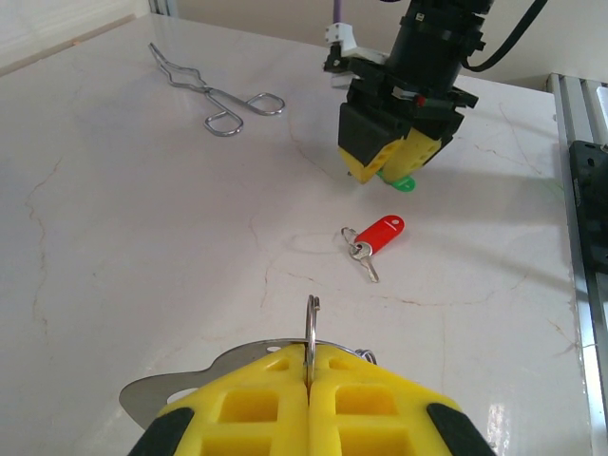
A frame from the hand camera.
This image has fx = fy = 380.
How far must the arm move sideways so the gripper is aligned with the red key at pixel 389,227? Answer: Around 68 mm to the right.
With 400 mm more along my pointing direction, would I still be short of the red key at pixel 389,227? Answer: No
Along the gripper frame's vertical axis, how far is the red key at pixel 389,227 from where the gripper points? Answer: It's 64 mm down.
